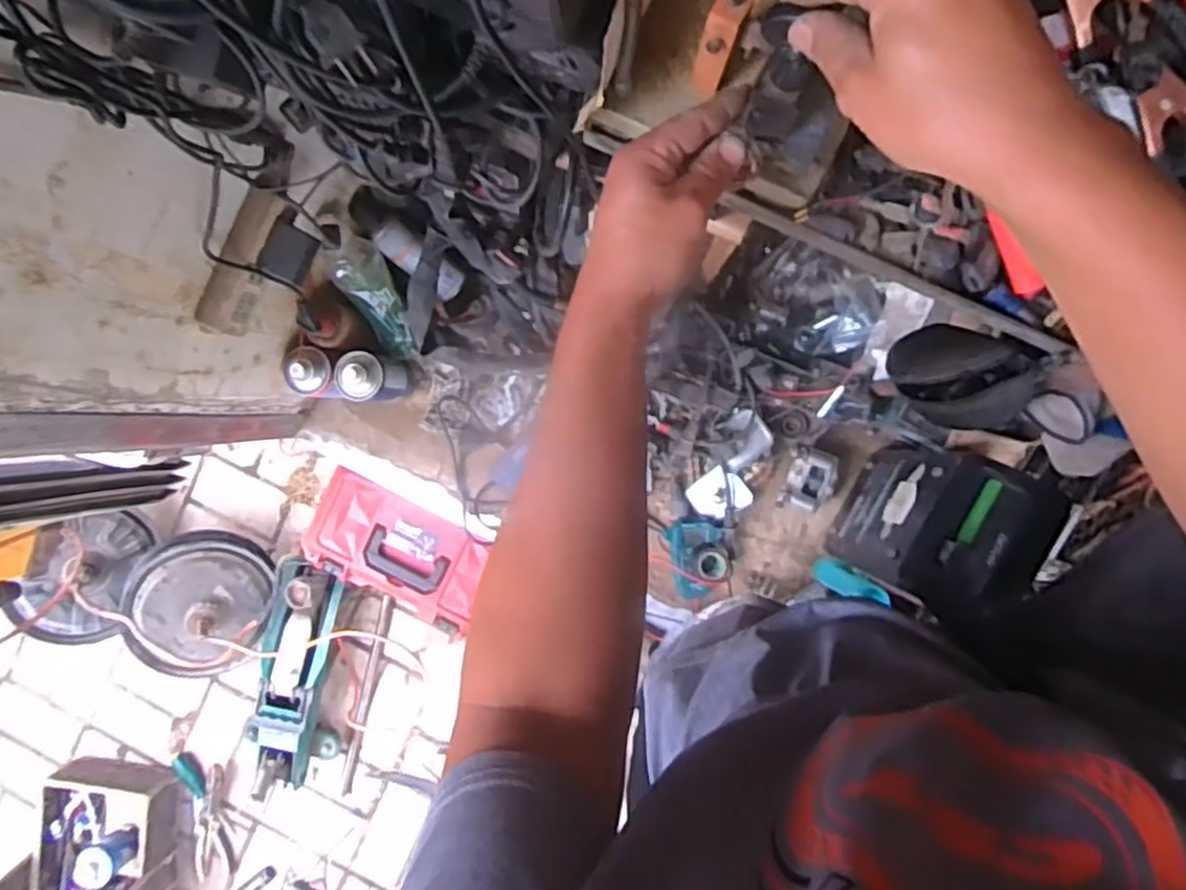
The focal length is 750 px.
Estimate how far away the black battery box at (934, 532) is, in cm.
85.9
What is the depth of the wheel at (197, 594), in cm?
136.8
